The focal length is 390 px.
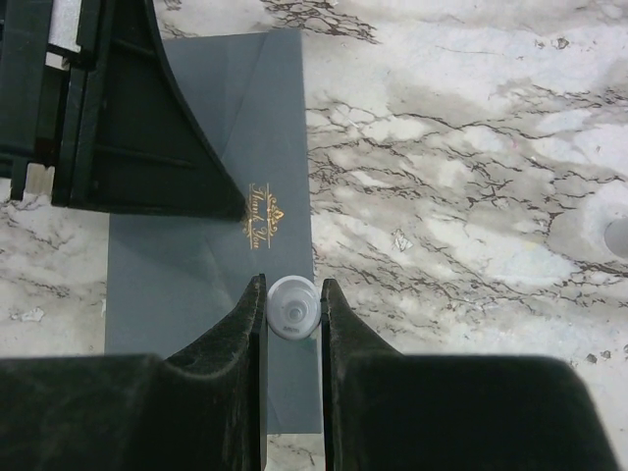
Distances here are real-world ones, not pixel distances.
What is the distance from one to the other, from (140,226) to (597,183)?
0.245 m

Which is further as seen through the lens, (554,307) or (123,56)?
(554,307)

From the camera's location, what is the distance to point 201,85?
22.3 cm

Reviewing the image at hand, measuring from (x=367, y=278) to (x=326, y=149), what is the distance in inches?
2.91

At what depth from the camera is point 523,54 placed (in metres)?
0.215

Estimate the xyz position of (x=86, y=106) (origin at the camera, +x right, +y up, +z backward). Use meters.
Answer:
(-0.078, 0.045, -0.129)

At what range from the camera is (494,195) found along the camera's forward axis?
0.202m

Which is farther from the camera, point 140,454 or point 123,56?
point 123,56

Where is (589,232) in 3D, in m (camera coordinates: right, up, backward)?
(0.140, 0.003, -0.196)

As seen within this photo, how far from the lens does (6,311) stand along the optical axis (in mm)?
209

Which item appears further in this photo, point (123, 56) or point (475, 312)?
point (475, 312)

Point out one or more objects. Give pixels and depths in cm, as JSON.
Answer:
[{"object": "stick", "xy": [292, 307], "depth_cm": 12.5}]

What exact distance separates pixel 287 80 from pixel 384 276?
0.124 meters

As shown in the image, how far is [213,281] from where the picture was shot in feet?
0.664

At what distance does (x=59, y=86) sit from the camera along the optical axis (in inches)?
4.98

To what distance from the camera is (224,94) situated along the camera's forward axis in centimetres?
22.1

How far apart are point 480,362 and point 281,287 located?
9.8 cm

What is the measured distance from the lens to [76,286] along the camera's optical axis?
0.684ft
